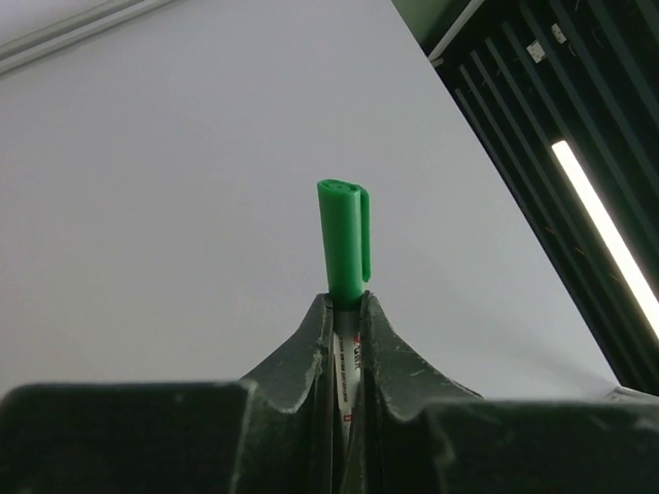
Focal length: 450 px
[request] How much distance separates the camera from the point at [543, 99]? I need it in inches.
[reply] Roughly 82.1 in.
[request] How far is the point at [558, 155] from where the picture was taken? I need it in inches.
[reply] Its depth is about 84.8 in.
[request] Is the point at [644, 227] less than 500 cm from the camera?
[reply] yes
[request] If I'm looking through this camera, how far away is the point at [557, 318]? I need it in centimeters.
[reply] Roughly 80.4 cm from the viewpoint.
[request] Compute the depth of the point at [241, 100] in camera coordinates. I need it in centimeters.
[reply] The camera is 75.1 cm from the point at [241, 100].
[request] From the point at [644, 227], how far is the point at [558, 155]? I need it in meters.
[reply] Just about 0.513 m.
